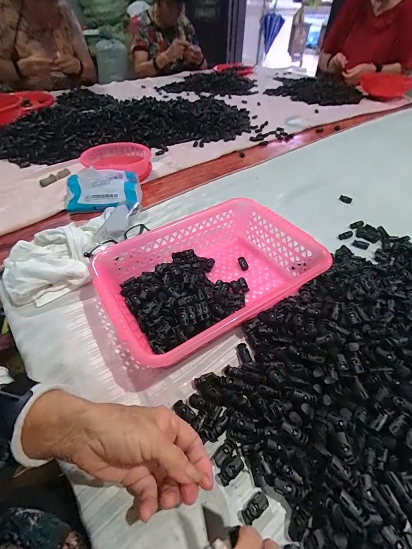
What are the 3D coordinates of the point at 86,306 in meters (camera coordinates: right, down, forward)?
(-0.182, 0.049, 0.419)

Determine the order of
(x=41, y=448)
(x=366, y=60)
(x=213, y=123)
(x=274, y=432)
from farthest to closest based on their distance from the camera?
(x=366, y=60) > (x=213, y=123) > (x=274, y=432) > (x=41, y=448)

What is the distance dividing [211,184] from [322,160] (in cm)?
30.4

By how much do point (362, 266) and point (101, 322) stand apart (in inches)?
16.59

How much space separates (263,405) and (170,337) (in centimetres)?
13.6

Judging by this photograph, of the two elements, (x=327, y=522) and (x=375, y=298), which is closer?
(x=327, y=522)

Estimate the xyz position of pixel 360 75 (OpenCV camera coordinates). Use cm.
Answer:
(85.3, -109.9, 151.8)

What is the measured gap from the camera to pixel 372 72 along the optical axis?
1.494m

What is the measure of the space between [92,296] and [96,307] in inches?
0.96

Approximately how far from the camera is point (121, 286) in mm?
433

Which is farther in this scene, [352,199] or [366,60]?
[366,60]

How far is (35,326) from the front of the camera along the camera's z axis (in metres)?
0.408

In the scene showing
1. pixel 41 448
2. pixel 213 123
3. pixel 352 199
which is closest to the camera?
pixel 41 448

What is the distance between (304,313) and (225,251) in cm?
19.7

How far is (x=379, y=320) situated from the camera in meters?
0.339

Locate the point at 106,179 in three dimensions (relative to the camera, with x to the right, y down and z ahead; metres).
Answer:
(-0.220, -0.209, 0.605)

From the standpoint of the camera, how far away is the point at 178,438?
266 millimetres

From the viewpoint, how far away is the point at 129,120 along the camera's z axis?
96.7 centimetres

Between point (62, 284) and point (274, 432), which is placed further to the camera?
point (62, 284)

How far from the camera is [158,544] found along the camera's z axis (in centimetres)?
24.0

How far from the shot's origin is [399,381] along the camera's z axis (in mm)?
292

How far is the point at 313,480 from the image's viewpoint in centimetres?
25.8

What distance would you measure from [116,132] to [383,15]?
5.035 ft
